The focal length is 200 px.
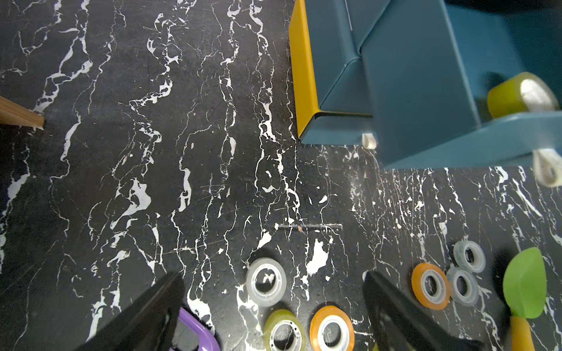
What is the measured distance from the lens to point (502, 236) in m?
0.326

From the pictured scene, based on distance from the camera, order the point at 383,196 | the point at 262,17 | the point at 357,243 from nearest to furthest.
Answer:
1. the point at 357,243
2. the point at 383,196
3. the point at 262,17

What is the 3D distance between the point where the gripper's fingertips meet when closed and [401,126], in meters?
0.112

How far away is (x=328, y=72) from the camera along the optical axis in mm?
199

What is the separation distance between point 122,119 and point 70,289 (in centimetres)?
18.7

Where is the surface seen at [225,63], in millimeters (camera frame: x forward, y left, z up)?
(314, 79, 161)

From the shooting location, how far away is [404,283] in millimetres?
271

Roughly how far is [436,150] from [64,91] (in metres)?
0.398

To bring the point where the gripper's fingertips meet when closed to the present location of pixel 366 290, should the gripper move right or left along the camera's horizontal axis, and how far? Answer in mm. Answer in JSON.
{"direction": "right", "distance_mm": 49}

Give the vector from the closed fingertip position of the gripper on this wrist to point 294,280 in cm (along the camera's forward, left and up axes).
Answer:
(15.0, -2.4, -7.7)

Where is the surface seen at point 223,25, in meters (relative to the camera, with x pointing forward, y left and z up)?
(0.334, 0.087, 0.233)

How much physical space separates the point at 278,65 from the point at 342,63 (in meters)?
0.186

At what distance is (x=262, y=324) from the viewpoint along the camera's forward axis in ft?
0.740

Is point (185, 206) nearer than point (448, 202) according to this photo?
Yes

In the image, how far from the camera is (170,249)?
22.8 cm

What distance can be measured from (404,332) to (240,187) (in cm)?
21.6

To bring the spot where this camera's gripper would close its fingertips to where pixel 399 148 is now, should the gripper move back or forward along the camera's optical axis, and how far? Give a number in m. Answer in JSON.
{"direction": "forward", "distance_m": 0.027}

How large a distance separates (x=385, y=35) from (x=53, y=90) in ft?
1.241

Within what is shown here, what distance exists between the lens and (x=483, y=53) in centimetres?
18.5

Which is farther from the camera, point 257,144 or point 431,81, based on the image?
point 257,144

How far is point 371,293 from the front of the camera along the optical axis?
0.096m

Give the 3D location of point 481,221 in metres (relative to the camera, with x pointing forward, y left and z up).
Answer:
(0.325, -0.342, -0.079)

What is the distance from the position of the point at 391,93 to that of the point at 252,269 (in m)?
0.207

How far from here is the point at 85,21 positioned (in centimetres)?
28.7

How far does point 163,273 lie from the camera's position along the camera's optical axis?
0.220 m

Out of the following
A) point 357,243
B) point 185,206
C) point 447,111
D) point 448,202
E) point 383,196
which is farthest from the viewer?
point 448,202

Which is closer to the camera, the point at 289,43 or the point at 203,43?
the point at 203,43
